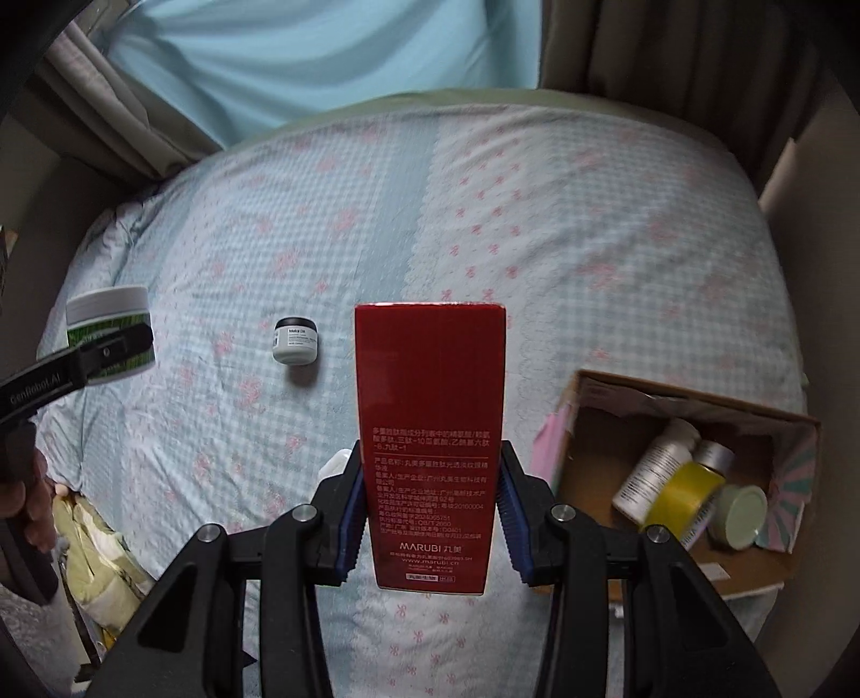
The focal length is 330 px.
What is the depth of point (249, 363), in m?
0.41
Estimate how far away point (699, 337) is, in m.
0.28
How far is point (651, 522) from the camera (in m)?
0.21
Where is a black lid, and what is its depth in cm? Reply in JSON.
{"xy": [295, 322], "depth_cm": 36.1}
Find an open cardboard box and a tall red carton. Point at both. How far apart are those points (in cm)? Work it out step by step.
Open cardboard box: at (645, 397), depth ≈ 21.9 cm
Tall red carton: at (430, 429), depth ≈ 8.7 cm
Offset across the image ≈ 17.0 cm
Depth offset = 21.9 − 8.7 = 13.2 cm
Total distance = √(offset across the image² + depth offset²) = √(17.0² + 13.2²) = 21.5 cm
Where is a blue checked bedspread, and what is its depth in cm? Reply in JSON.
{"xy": [484, 241], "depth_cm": 37.6}
